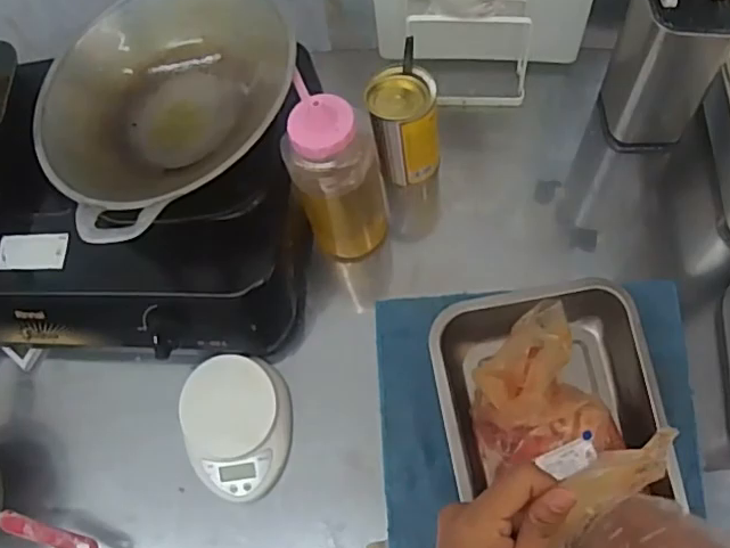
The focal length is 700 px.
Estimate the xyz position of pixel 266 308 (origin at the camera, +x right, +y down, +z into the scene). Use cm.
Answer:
(-10.1, 3.3, 71.2)

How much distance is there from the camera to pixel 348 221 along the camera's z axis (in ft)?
2.38

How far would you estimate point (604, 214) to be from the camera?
1.06 meters

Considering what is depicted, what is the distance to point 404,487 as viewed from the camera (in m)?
0.68

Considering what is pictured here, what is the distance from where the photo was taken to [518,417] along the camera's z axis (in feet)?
2.06

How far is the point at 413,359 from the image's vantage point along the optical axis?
28.96 inches

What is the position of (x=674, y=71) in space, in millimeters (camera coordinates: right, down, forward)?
(343, -243, 723)

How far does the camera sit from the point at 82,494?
773mm

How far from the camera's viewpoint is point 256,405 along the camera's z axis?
2.313ft

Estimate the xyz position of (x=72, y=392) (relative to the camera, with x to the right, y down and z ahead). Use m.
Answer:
(-0.355, 0.130, 0.780)

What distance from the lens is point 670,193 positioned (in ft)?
3.07

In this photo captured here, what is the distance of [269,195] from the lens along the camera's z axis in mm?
713
